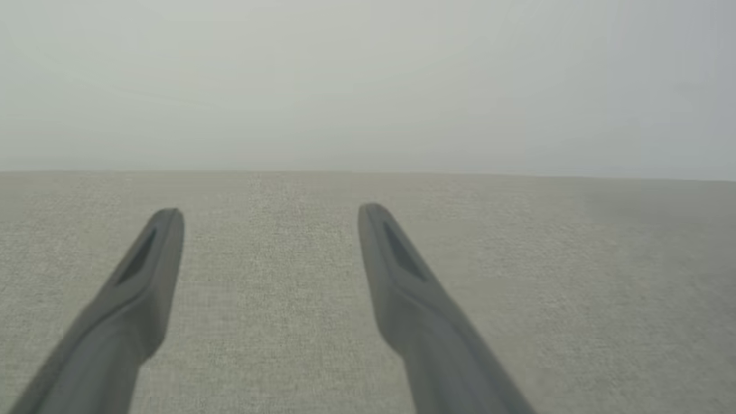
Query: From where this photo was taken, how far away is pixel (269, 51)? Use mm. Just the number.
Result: 520
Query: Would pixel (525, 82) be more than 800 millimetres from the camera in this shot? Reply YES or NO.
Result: NO
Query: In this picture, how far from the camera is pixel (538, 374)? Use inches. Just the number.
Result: 10.2
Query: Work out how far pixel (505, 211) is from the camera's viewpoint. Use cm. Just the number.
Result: 41.5
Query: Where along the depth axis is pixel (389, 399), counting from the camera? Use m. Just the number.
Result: 0.230
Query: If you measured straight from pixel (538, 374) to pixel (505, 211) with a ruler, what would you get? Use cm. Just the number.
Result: 18.0
